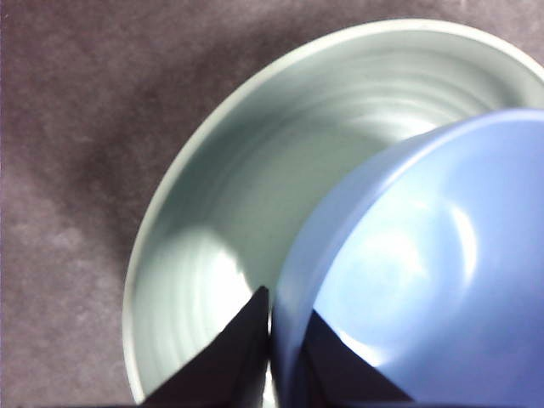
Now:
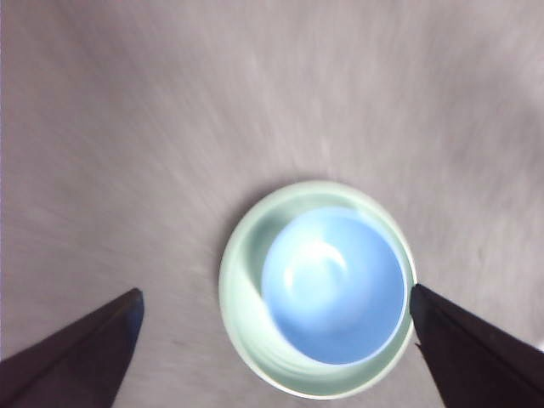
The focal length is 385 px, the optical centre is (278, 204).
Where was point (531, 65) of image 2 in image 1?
out of view
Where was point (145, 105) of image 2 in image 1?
out of view
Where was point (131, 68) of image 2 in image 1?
out of view
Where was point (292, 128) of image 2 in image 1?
out of view
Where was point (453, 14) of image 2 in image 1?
out of view
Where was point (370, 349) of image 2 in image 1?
out of view
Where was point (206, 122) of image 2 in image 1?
out of view
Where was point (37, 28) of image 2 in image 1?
out of view
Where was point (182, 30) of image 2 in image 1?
out of view
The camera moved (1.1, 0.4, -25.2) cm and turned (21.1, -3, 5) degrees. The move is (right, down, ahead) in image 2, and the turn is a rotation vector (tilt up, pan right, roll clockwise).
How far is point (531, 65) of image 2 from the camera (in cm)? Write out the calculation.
Same point in image 1: out of view, so can't triangulate
Depth by eye ≈ 50.1 cm
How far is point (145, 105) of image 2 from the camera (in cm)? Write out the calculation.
Same point in image 1: out of view, so can't triangulate
Depth by eye ≈ 38.7 cm
